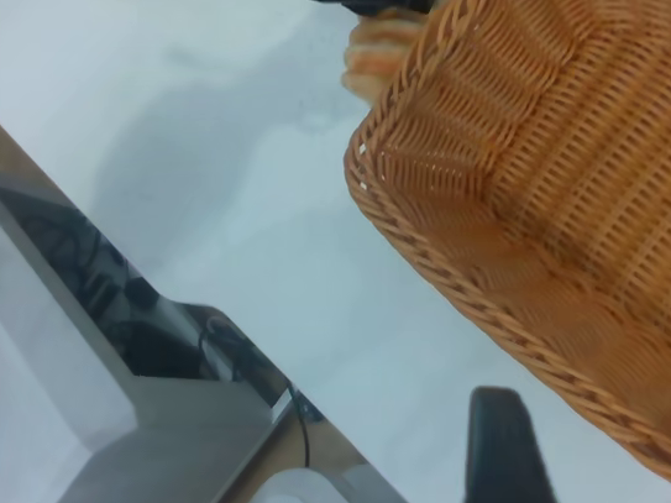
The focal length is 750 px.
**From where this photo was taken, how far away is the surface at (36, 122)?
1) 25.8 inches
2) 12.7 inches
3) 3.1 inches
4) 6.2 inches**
1

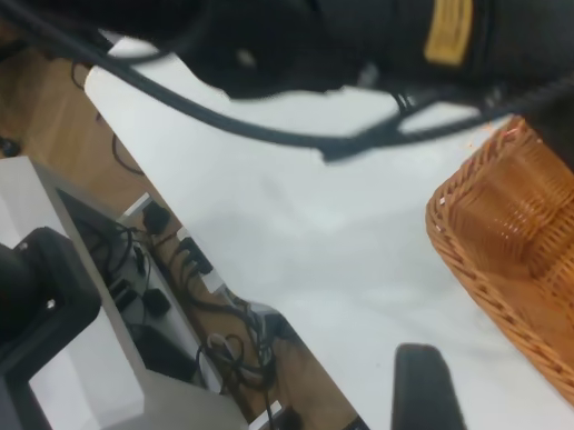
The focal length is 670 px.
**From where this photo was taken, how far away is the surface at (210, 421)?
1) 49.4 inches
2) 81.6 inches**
1

